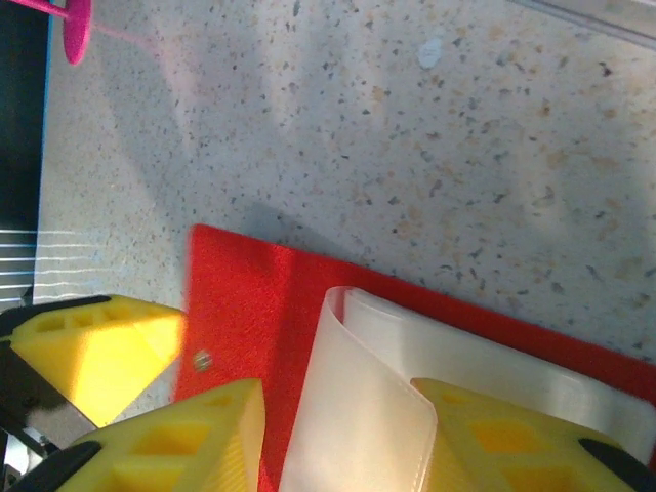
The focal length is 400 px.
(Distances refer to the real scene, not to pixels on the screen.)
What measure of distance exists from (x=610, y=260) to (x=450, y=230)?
3.6 cm

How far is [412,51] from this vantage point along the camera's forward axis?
111 mm

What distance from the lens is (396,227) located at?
0.116 meters

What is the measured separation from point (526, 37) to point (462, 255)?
0.052 metres

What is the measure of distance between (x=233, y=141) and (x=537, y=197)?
12.7cm

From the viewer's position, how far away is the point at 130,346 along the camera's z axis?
0.541 ft

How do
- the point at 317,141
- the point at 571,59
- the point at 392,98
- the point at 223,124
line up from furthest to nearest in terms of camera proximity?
the point at 223,124 > the point at 317,141 > the point at 392,98 > the point at 571,59

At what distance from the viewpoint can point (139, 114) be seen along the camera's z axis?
24.5 centimetres

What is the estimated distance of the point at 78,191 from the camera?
338 mm

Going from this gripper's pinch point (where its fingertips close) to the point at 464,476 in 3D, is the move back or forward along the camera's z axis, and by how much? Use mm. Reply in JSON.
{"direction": "back", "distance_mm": 36}

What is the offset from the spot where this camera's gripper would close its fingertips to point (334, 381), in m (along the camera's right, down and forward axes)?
(0.000, 0.006, 0.030)

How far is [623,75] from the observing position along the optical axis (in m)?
0.078

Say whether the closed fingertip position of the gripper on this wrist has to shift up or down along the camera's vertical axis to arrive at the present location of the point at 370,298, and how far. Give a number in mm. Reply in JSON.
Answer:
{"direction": "up", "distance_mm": 20}

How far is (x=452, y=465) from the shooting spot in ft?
0.204

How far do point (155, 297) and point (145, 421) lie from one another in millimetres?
173

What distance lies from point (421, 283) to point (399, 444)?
44 millimetres

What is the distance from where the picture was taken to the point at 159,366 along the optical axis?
17.6 centimetres

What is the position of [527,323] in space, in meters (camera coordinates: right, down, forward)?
(0.045, 0.017, 0.090)

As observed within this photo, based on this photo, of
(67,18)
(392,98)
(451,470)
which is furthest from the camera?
(67,18)

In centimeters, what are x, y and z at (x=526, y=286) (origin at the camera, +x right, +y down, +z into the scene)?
(4.5, 0.8, 9.1)

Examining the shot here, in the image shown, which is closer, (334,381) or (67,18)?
(334,381)

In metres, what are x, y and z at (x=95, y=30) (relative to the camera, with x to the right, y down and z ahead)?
(-0.178, -0.168, 0.303)

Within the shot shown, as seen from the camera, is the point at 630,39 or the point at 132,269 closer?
the point at 630,39

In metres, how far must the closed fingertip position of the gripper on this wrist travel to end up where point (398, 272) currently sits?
0.040

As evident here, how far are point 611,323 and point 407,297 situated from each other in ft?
0.158

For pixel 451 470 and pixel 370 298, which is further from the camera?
pixel 370 298

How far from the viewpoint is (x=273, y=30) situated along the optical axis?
0.505 ft
